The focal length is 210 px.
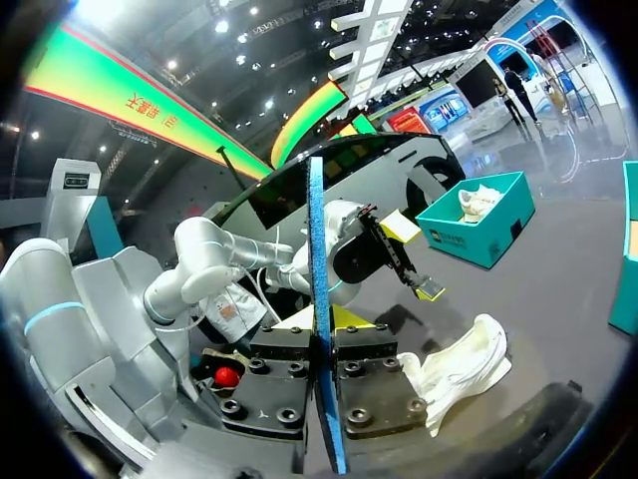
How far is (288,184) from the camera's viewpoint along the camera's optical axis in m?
2.758

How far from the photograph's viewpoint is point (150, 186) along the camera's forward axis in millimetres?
4704

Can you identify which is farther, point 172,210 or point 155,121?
point 172,210

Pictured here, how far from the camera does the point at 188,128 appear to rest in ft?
14.027

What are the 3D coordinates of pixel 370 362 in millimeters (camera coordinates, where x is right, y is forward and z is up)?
(20, 72, -54)

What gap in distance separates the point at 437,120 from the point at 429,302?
24.186ft

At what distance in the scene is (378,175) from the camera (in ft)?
8.729

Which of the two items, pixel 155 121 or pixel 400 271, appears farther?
pixel 155 121

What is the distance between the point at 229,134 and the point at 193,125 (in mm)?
1205

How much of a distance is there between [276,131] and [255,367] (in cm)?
673.4

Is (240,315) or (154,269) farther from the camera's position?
(240,315)

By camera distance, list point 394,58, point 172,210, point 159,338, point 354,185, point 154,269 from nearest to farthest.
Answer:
point 159,338 → point 154,269 → point 354,185 → point 172,210 → point 394,58

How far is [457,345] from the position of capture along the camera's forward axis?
25.1 centimetres

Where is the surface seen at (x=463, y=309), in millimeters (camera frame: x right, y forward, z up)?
(339, 396, -189)

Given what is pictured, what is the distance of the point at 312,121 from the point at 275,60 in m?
2.132

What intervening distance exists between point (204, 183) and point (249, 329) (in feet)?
16.898

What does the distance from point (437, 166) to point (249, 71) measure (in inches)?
188.60

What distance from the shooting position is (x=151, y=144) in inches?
149.12

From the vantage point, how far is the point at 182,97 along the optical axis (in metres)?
3.445

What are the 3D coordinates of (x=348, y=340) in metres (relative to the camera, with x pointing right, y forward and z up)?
(0.011, 0.080, -0.047)

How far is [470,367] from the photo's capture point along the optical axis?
0.191 meters

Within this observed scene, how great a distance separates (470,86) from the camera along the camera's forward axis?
14.283 ft

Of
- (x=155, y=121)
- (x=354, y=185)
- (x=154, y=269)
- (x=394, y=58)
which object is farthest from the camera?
(x=394, y=58)
